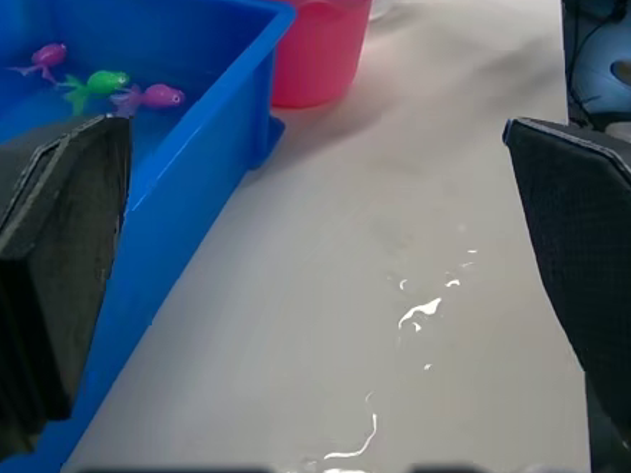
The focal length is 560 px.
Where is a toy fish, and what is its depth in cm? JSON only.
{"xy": [161, 96], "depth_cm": 31.7}
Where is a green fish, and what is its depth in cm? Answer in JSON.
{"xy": [103, 82], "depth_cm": 32.2}
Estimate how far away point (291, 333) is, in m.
0.223
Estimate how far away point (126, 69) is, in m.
0.332
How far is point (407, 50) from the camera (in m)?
0.416
